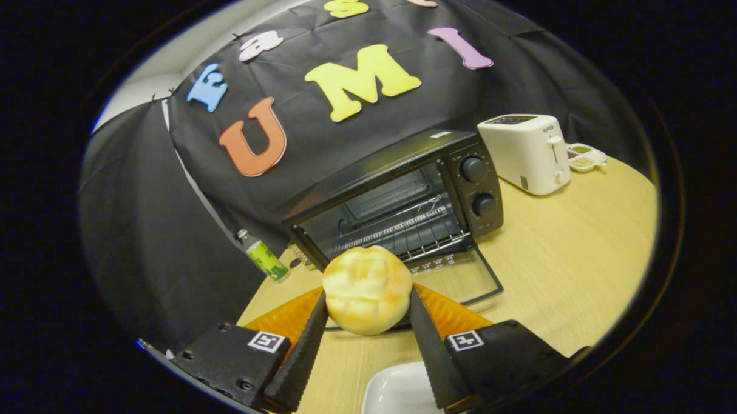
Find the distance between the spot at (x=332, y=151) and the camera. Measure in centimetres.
roughly 66 cm
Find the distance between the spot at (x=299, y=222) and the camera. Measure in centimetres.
roughly 29 cm
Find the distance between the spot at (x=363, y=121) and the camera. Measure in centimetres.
roughly 61 cm
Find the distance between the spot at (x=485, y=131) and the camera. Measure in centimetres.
roughly 37 cm
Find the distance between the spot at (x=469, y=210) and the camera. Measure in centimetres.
roughly 25 cm
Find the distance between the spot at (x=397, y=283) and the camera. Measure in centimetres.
roughly 12 cm
